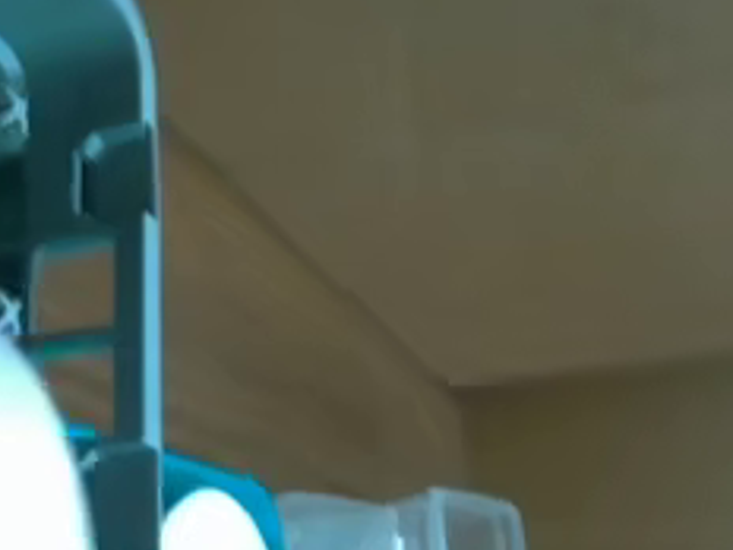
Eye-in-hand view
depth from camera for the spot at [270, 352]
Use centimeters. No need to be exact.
Somewhere near 67 centimeters.
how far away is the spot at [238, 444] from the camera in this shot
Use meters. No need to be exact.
Somewhere near 0.59 meters.
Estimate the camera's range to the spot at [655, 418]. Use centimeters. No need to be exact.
The spot at [655, 418] sits about 126 centimeters away.
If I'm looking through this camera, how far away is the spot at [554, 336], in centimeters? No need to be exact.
Around 106 centimeters.
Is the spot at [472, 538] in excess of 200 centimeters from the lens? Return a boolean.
False
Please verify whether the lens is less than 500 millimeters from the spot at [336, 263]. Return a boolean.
False
